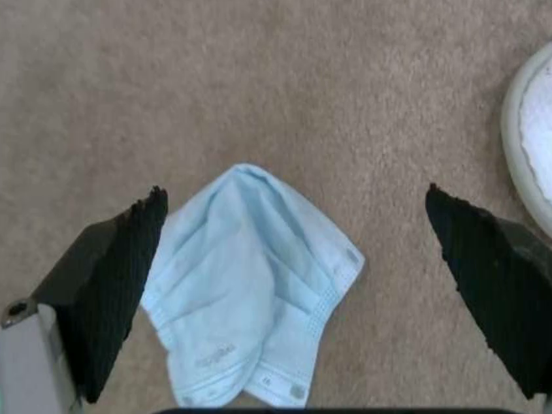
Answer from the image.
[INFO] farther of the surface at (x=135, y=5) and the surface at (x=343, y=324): the surface at (x=135, y=5)
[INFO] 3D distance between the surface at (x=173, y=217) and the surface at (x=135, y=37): 112 mm
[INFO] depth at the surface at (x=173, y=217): 204 mm
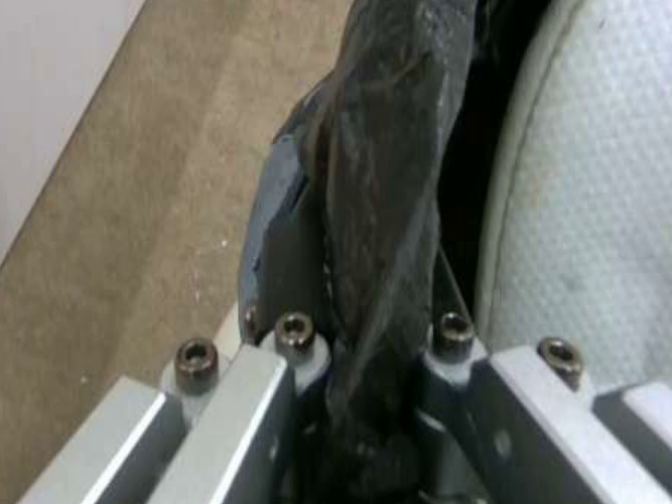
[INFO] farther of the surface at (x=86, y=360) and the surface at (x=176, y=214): the surface at (x=176, y=214)
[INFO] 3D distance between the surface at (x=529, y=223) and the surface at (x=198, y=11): 676 mm
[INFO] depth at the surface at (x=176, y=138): 624 mm
